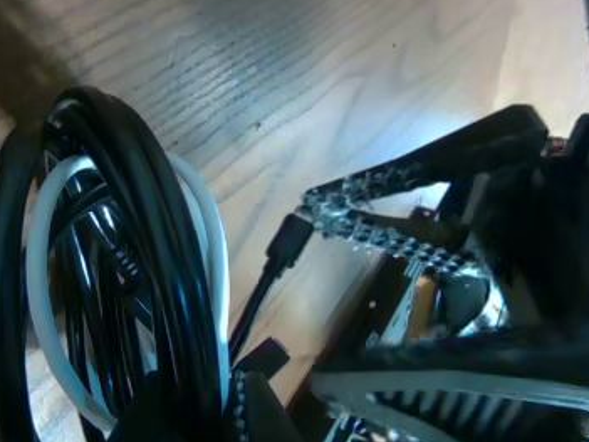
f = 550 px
Of the coil at (106, 286) and the spot at pixel (512, 182), which is a longer way from the camera?
The spot at pixel (512, 182) is the more distant one.
Please determine whether the spot at pixel (234, 254) is closer to the camera than the spot at pixel (183, 256). (Y/N)
N
the spot at pixel (287, 204) further from lens than the spot at pixel (51, 432)
(Y/N)
Y
Let me know the depth of the spot at pixel (304, 432). [m]
About 0.367 meters from the camera.
What depth does the camera see the spot at pixel (119, 21) at in m?
About 0.137 meters.
